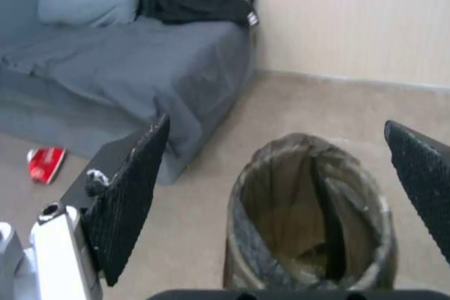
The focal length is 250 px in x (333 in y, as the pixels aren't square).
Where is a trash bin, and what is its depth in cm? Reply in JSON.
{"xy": [309, 226], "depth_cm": 54.8}
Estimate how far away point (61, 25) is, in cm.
130.8
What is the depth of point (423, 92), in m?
1.086
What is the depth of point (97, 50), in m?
0.948
